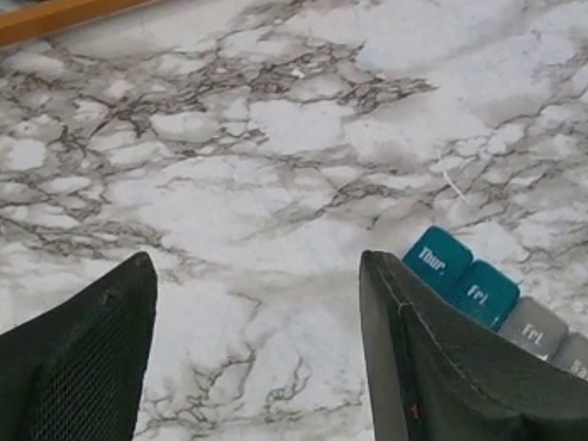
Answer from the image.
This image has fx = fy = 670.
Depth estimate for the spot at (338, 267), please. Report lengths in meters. 0.357
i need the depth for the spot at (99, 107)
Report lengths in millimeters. 385
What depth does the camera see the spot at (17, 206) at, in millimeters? 347
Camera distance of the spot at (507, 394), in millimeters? 73
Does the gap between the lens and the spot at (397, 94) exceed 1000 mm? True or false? false
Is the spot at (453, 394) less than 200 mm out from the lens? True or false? true
